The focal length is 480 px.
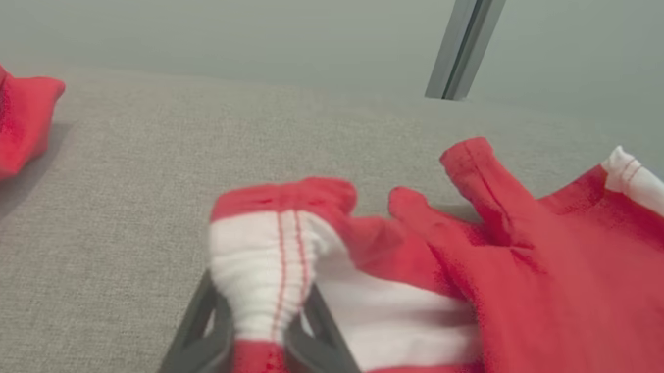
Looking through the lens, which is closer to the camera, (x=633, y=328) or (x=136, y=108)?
(x=633, y=328)

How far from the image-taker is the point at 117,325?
166mm

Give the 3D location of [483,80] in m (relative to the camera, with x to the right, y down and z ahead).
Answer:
(0.217, -0.156, 0.754)

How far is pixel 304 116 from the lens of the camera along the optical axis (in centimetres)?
33.4

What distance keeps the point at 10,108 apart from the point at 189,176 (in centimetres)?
10.0

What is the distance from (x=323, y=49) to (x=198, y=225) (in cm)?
50.8

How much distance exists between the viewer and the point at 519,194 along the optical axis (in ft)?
0.705

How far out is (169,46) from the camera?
0.637 meters

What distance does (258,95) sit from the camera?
355mm

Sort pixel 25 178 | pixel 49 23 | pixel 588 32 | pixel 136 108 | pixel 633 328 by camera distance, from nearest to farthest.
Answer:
1. pixel 633 328
2. pixel 25 178
3. pixel 136 108
4. pixel 49 23
5. pixel 588 32

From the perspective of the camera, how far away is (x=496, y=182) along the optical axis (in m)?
0.221

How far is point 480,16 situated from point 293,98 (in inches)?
17.23

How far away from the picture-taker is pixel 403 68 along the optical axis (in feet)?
2.351

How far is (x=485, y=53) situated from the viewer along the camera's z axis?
72.7 centimetres

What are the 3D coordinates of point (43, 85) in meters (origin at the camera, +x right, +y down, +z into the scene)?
(-0.155, -0.055, 0.242)

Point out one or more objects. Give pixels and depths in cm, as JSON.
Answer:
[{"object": "garment", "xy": [569, 328], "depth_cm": 15.8}]

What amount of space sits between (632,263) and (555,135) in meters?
0.175

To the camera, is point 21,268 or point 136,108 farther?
point 136,108
